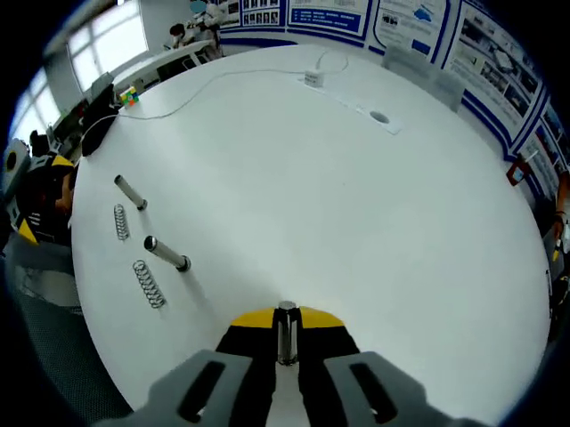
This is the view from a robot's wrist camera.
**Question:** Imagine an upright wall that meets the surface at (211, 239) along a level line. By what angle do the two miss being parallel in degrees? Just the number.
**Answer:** 90

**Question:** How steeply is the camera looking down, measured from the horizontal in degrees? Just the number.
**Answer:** 61

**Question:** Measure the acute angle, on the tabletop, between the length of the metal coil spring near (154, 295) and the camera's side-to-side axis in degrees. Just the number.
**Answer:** 45

